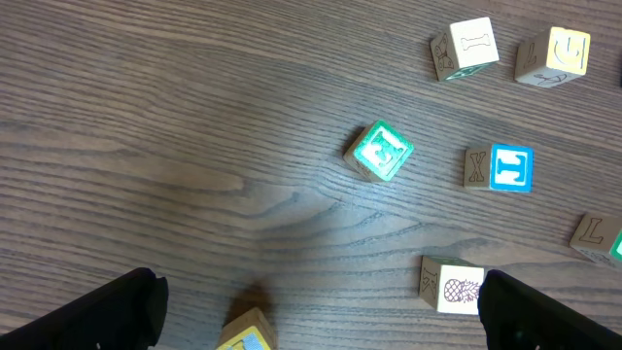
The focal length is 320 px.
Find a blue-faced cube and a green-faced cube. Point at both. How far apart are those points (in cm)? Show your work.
Blue-faced cube: at (498, 163), depth ≈ 20.9 cm
Green-faced cube: at (379, 152), depth ≈ 20.2 cm
Gap in the image plane ≈ 8.1 cm
Depth gap = 20.9 - 20.2 = 0.7 cm
Straight-line distance = sqrt(gap in the image plane^2 + depth gap^2) = sqrt(8.1^2 + 0.7^2) = 8.1 cm
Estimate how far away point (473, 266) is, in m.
0.208
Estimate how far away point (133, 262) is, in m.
0.213
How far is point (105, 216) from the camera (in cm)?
21.2
